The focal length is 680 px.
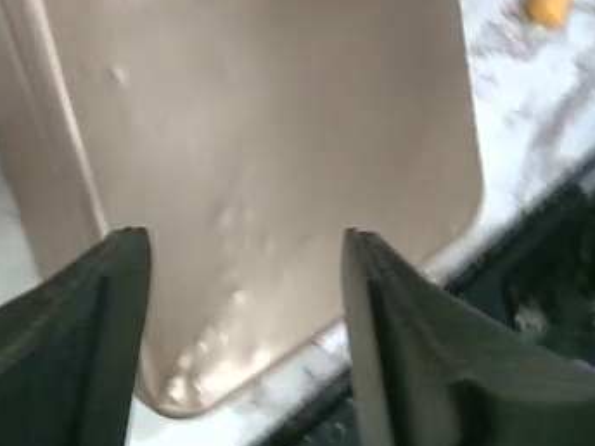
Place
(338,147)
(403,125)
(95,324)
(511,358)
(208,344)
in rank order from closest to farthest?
(511,358) → (95,324) → (208,344) → (338,147) → (403,125)

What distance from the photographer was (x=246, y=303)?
234 mm

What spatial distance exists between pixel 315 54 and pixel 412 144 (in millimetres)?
65

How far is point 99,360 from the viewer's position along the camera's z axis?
11.2 centimetres

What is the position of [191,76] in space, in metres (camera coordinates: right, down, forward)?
(-0.033, -0.045, 0.205)

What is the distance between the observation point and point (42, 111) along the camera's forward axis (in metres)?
0.18

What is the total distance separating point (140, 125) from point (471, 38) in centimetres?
25.6

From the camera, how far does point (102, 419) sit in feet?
0.38

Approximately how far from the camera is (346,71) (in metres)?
0.25

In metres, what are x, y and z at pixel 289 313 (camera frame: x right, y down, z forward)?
(-0.003, 0.032, 0.248)

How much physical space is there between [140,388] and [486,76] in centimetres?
28.7

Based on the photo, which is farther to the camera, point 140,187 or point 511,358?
point 140,187

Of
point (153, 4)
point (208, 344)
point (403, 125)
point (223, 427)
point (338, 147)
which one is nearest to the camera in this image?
point (153, 4)

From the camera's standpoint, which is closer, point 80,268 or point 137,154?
point 80,268

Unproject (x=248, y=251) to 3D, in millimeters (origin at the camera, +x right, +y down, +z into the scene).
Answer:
(-17, 9, 231)

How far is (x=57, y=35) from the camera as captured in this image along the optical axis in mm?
175

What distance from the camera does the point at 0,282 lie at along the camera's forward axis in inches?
9.64

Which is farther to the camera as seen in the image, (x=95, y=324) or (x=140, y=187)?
(x=140, y=187)

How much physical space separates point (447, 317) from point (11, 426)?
5.7cm

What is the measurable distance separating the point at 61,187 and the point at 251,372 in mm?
93

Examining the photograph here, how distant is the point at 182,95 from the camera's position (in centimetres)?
20.4

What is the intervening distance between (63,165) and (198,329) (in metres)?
0.07

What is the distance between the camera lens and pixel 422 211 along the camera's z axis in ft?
0.95
